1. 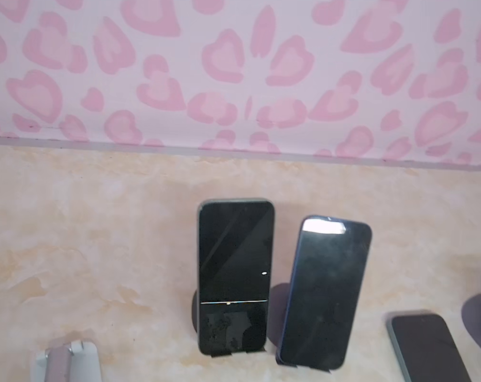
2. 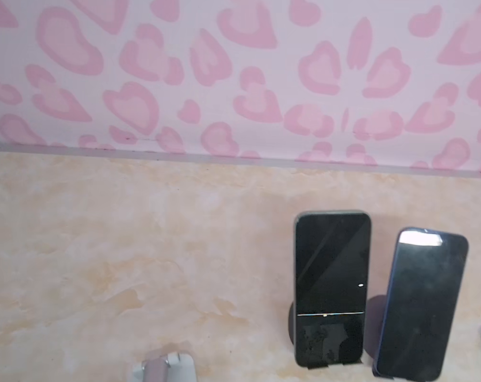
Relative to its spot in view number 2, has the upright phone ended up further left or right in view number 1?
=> left
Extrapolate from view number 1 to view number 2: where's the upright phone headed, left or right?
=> right
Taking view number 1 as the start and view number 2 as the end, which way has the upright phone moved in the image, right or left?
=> right
